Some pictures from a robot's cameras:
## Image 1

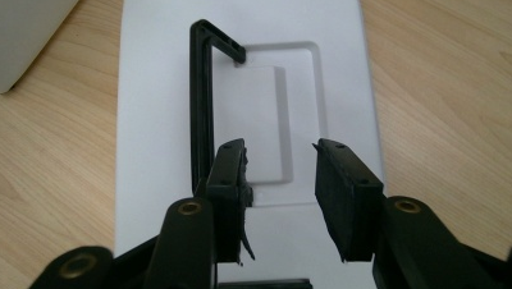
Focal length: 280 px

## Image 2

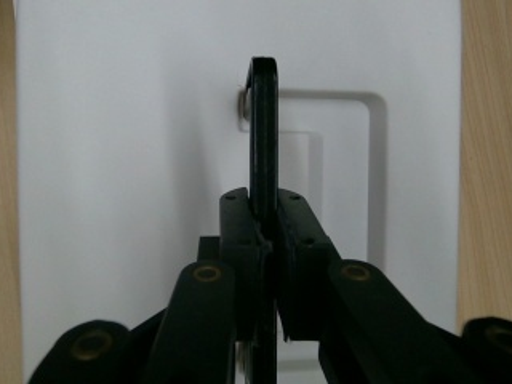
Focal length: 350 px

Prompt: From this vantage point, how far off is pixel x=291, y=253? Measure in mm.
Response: Its depth is about 77 mm.

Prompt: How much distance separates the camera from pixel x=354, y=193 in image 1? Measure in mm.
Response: Maybe 71 mm.

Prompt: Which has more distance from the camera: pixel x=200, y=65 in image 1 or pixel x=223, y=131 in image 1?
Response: Pixel x=223, y=131 in image 1 is more distant.

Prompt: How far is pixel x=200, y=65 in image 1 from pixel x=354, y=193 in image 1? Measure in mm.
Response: Close to 115 mm.

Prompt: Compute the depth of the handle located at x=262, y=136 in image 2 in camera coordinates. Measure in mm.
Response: Approximately 91 mm.

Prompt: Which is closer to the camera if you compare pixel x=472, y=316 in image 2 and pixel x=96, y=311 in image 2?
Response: Pixel x=96, y=311 in image 2 is in front.

